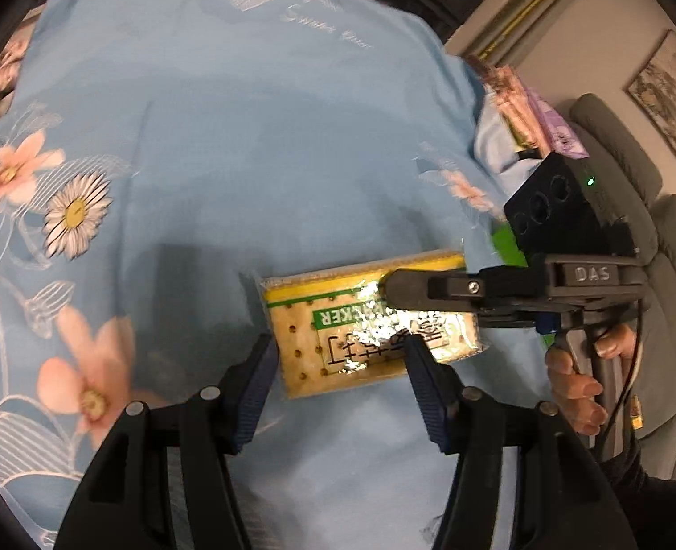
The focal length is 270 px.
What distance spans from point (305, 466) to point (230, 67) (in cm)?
41.2

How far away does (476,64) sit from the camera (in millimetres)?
509

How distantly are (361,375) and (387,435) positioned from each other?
59 millimetres

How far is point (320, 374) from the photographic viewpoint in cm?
11.8

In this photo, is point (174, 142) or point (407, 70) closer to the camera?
point (174, 142)

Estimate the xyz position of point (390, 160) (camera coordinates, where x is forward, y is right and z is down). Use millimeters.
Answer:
(333, 68, -150)

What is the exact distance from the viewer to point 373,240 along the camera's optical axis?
229 millimetres

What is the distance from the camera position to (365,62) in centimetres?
36.0

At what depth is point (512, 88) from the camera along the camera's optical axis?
0.550 metres

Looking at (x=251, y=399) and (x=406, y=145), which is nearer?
(x=251, y=399)

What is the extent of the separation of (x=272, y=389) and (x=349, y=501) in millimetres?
77

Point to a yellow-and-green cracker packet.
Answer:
(300,336)

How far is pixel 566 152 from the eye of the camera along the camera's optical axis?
619 mm

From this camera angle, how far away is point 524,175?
60.4 centimetres

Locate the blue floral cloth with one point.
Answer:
(256,158)

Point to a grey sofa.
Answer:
(633, 180)

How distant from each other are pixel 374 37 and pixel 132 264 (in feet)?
1.634

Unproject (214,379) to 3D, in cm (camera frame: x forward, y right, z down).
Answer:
(11.7, -6.0, 5.1)

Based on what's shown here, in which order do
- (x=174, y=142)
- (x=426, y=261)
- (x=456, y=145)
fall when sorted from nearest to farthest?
(x=426, y=261) → (x=174, y=142) → (x=456, y=145)

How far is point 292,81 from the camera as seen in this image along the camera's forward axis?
0.315 metres
